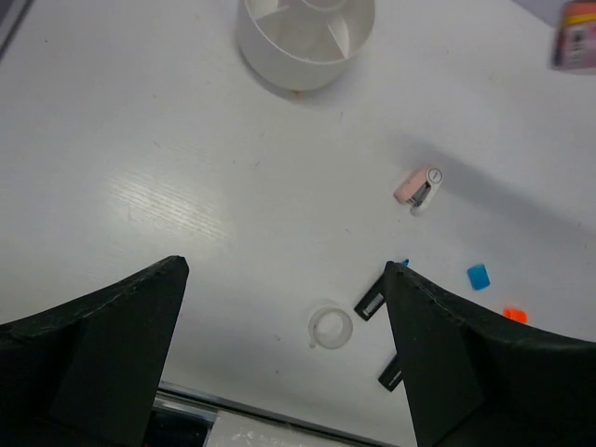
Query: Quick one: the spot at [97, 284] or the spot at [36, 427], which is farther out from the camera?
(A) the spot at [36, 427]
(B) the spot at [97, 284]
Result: B
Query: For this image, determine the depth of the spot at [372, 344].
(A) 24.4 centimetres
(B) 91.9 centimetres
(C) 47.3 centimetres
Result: C
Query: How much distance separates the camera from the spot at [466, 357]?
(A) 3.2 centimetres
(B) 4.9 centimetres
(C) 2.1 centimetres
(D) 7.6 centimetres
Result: D
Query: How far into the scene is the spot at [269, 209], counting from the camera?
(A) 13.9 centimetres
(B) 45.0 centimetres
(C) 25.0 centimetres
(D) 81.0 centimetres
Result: B
